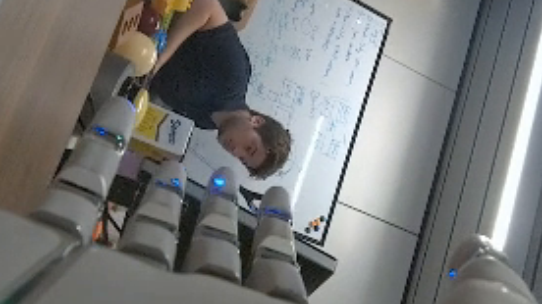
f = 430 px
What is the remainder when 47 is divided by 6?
5
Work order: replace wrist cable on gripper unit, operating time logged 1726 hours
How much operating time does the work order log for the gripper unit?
The work order logs 1726 hours of operating time.
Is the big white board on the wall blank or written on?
Written on
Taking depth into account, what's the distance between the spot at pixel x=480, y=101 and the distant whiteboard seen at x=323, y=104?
0.90 meters
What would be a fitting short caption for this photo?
A robot hand's tilted view of a person in an office
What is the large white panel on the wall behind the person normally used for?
Writing and drawing with markers
